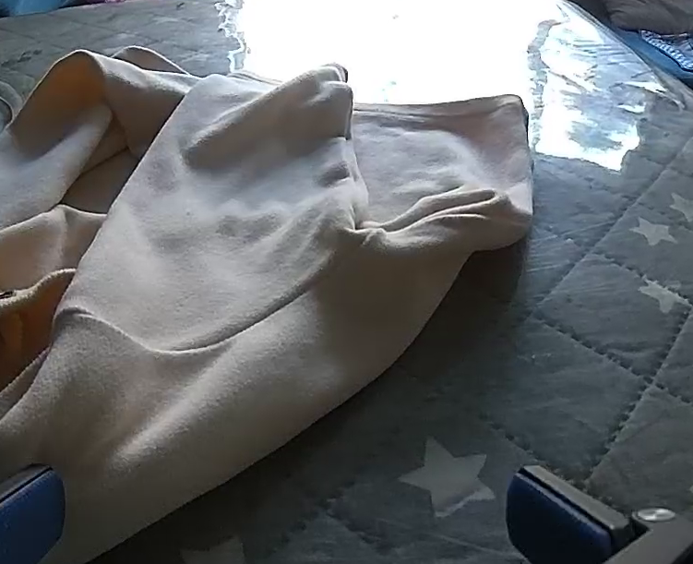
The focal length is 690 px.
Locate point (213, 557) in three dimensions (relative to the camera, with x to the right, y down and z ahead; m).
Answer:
(-0.033, 0.071, 0.163)

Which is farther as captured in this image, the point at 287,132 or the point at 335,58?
the point at 335,58

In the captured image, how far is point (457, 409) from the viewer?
0.21 meters

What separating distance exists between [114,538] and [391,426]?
87mm

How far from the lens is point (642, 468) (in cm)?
18.7

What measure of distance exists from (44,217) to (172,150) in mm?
71

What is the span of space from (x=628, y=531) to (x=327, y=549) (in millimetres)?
95

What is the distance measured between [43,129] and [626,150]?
31.2 cm

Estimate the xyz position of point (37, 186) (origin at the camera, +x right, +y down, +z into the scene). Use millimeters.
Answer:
(-125, -40, 257)

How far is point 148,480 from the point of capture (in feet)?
0.51

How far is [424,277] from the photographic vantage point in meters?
0.22

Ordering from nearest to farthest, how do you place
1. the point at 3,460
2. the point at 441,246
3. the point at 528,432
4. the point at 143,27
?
the point at 3,460
the point at 528,432
the point at 441,246
the point at 143,27

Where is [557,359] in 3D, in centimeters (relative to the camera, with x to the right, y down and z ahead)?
(7.3, 2.6, 22.6)

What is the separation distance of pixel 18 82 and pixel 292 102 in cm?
25.6

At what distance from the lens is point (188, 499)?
167 mm

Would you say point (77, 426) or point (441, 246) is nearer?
point (77, 426)

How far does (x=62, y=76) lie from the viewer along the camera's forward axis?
319mm

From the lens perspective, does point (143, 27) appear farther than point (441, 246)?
Yes

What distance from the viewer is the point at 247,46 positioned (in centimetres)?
49.6

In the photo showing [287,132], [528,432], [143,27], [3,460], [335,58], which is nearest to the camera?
[3,460]

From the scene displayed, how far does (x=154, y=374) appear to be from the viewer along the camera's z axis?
0.17 m

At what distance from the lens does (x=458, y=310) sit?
245 millimetres

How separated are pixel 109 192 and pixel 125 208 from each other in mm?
61
